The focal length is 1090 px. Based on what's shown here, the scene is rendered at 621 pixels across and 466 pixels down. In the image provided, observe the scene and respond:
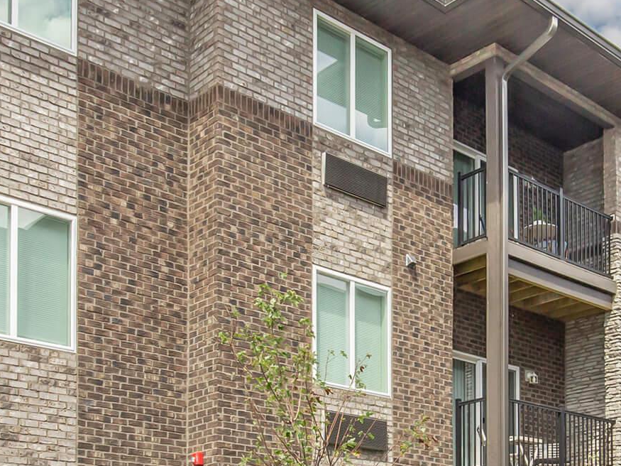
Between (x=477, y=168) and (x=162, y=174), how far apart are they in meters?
6.05

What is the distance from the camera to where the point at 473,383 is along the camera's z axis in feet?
56.6

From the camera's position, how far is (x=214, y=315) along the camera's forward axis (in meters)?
13.2

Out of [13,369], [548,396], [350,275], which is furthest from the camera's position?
[548,396]

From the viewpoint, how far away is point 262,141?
562 inches

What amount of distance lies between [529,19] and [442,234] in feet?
11.1

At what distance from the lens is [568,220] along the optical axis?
19188mm

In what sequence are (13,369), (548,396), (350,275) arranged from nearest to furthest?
(13,369), (350,275), (548,396)

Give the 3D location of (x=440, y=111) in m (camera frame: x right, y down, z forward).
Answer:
(2.00, -1.85, 16.94)

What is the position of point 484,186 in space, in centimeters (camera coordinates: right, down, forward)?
(277, -73, 1739)

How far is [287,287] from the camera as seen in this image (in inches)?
551

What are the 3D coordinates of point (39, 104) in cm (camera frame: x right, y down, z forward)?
(-308, -144, 1275)

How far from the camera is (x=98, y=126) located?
13.3 m

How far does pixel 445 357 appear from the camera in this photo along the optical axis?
15909 mm

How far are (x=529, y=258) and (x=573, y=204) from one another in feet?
7.19

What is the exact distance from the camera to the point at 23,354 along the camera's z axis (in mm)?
12007

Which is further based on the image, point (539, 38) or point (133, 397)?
point (539, 38)

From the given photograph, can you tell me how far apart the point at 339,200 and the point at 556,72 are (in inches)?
201

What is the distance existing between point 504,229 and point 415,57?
294cm

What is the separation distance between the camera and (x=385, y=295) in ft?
50.5

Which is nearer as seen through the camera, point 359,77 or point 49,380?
point 49,380

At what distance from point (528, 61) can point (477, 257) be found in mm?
3322

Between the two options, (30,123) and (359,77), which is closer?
(30,123)
